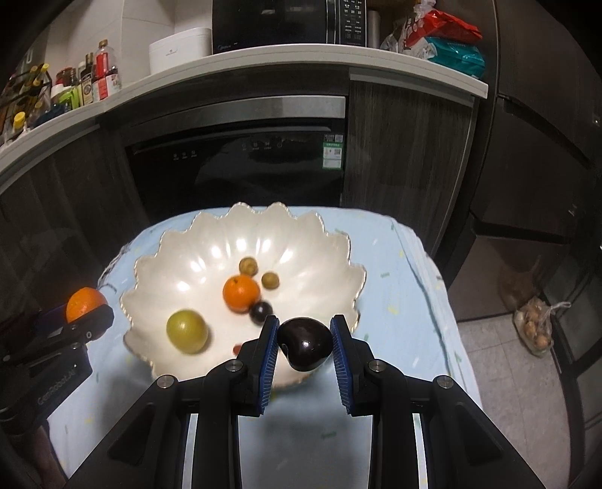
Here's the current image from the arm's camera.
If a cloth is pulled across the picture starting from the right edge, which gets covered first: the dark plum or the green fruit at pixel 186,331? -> the dark plum
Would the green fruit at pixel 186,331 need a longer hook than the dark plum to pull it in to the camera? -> yes
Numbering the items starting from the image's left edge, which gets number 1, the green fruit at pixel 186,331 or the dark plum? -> the green fruit
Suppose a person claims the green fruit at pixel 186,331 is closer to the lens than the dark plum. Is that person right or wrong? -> wrong
